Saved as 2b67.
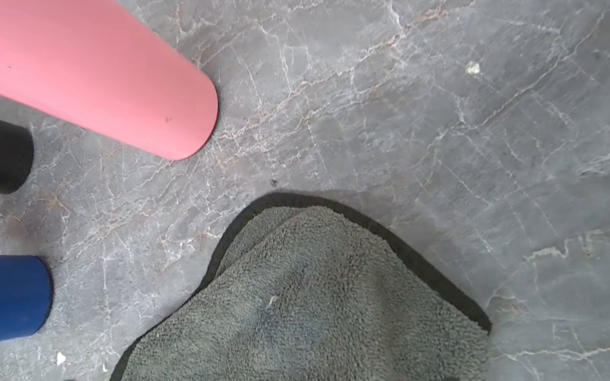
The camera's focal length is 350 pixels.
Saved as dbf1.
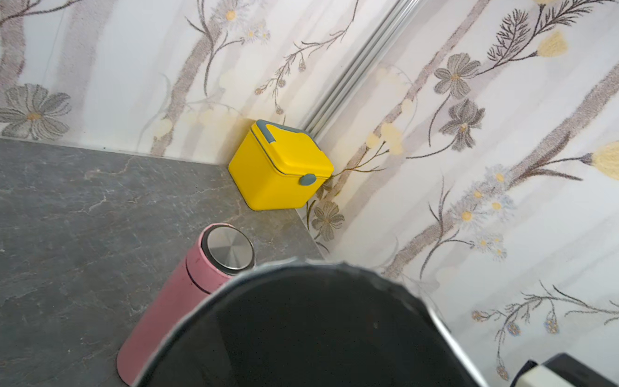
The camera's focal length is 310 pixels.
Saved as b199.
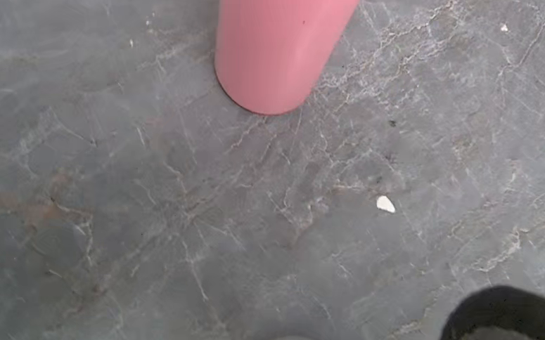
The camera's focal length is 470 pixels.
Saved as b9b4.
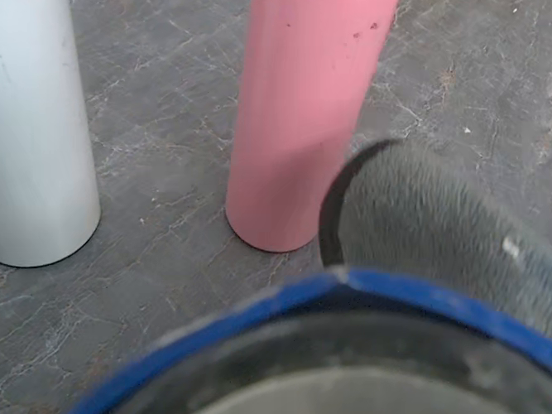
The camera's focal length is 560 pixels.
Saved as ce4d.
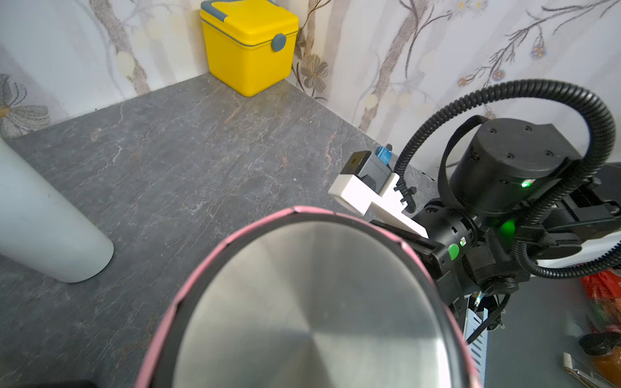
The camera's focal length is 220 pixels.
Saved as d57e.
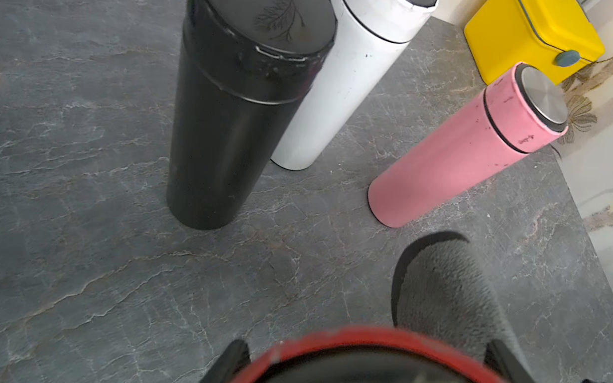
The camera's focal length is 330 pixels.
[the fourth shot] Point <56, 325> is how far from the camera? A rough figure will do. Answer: 315 mm
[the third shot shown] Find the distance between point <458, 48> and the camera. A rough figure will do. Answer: 326 mm
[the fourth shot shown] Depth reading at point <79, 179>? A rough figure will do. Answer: 301 mm
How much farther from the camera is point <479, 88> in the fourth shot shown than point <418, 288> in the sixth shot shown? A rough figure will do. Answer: 299 mm
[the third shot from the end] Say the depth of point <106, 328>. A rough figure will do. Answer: 317 mm
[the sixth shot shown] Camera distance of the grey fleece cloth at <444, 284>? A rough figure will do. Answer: 169 mm
